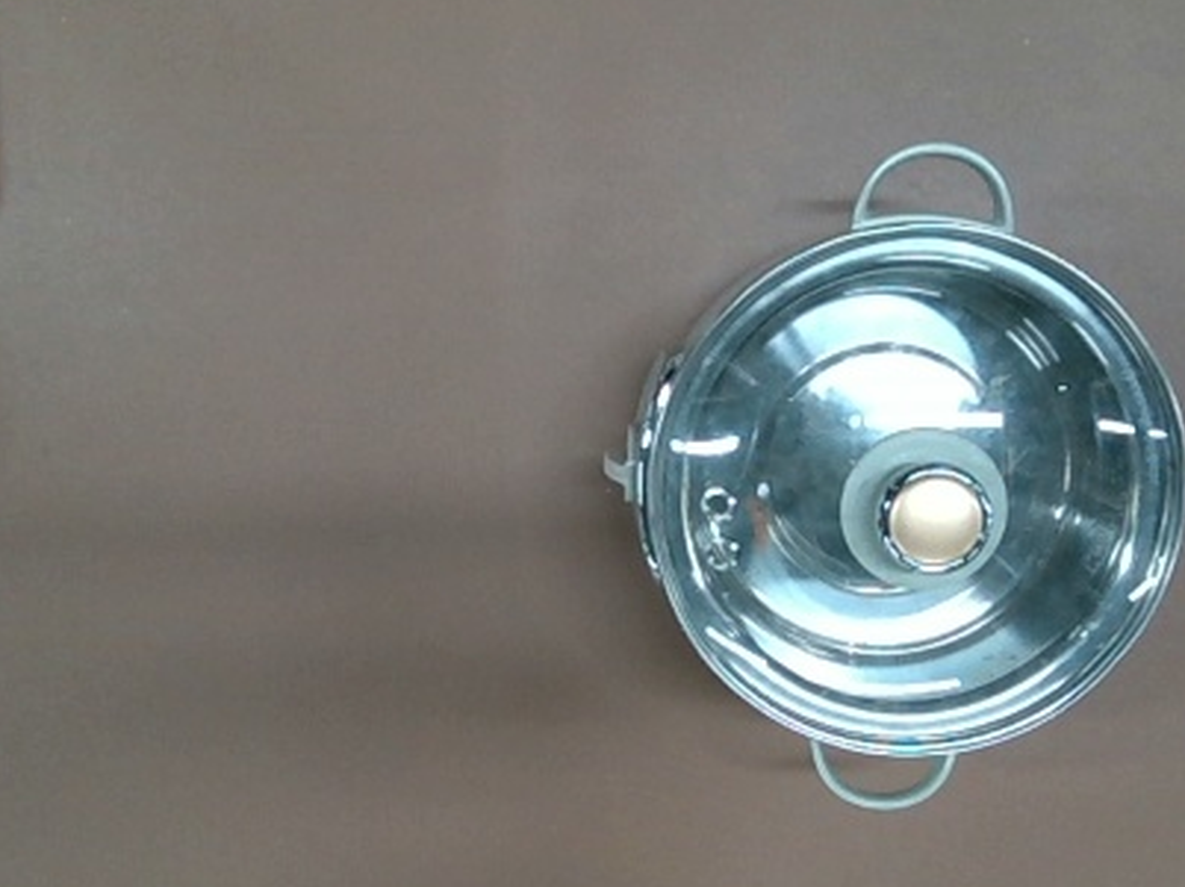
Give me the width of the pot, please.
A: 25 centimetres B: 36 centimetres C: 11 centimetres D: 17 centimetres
A: 25 centimetres
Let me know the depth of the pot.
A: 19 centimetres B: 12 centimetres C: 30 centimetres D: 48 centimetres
D: 48 centimetres
